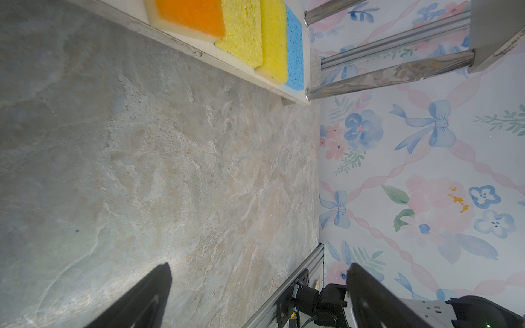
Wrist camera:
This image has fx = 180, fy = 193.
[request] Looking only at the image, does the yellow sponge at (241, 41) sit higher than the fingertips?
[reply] Yes.
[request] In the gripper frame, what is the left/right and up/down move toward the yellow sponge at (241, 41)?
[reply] The alignment correction needed for the yellow sponge at (241, 41) in the gripper frame is 1.7 cm left and 11.6 cm up.
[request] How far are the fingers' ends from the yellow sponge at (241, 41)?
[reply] The yellow sponge at (241, 41) lies roughly 22.9 cm from the fingertips.
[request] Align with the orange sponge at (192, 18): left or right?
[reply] To bring the tool in line with the orange sponge at (192, 18), nudge it left.
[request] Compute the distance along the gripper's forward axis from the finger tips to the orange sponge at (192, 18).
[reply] The approach-axis offset between the TCP and the orange sponge at (192, 18) is 13.8 cm.
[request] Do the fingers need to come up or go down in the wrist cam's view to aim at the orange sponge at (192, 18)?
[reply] In the camera picture, the vertical way to aim at the orange sponge at (192, 18) is up.
